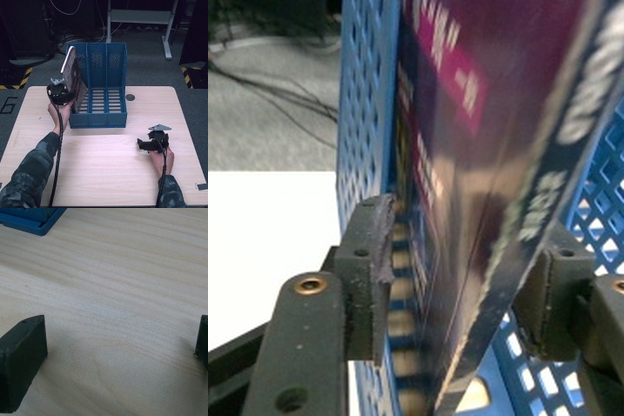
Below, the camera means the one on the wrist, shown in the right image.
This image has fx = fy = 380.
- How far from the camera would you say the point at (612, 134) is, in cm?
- About 24 cm.
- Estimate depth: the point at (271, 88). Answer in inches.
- About 56 in.
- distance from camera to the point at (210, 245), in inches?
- About 10 in.
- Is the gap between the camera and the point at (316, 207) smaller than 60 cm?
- Yes.
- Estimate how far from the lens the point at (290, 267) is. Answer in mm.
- About 251 mm.
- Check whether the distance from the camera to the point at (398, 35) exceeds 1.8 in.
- Yes.
